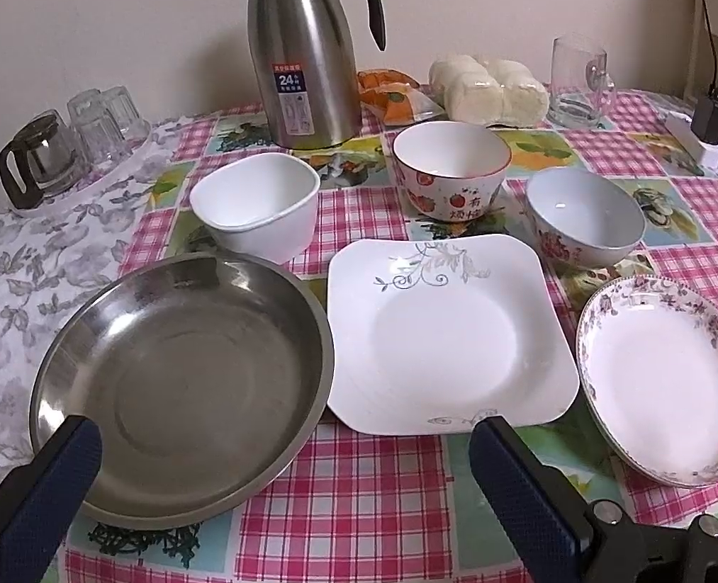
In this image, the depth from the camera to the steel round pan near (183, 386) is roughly 30.0 centimetres.
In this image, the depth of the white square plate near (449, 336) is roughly 31.3 centimetres.
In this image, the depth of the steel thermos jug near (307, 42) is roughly 43.6 centimetres.
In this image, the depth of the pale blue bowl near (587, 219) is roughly 37.1 centimetres.
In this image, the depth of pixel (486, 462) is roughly 10.3 centimetres.
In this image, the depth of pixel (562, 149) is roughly 48.9 centimetres.
